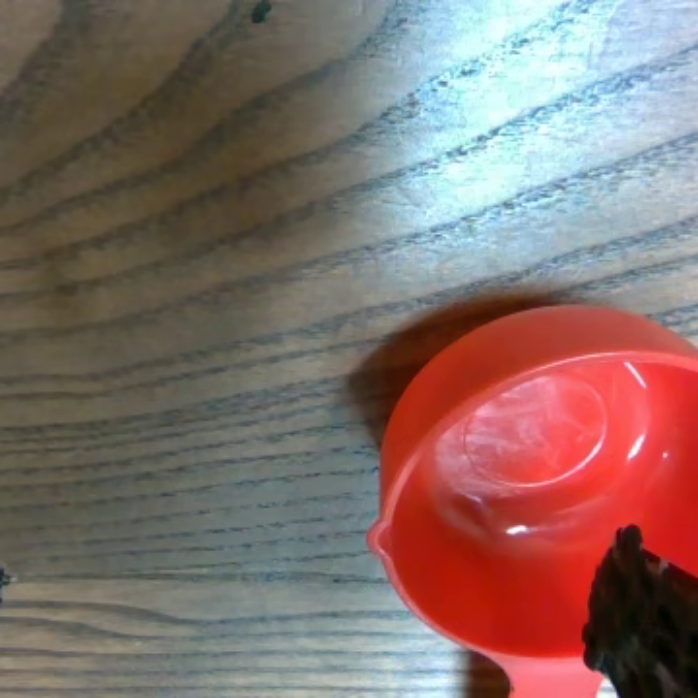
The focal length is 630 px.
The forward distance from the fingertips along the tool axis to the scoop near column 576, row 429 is 3 cm.
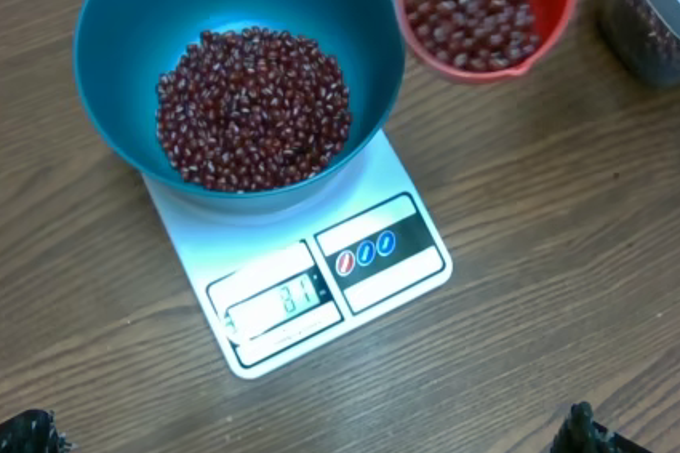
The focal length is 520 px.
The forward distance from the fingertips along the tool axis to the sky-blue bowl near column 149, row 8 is 26 cm.
